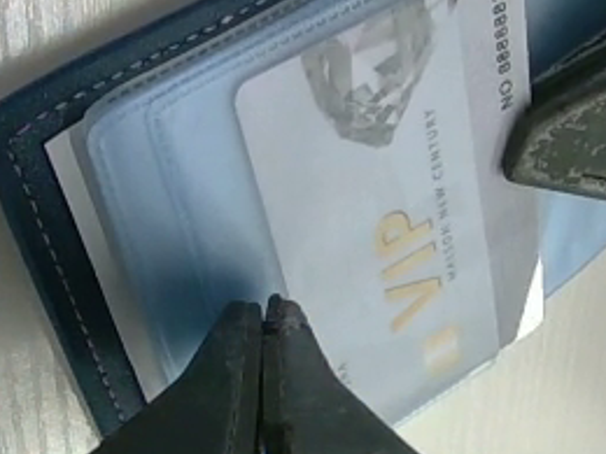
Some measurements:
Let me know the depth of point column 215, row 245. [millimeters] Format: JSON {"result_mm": 135}
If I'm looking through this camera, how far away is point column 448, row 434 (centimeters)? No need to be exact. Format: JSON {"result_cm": 22}
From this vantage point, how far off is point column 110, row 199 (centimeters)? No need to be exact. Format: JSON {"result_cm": 12}
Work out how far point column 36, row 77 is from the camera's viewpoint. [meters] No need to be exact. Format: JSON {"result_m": 0.12}
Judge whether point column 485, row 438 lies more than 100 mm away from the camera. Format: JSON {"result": true}
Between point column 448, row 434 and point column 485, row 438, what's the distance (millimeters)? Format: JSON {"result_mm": 19}
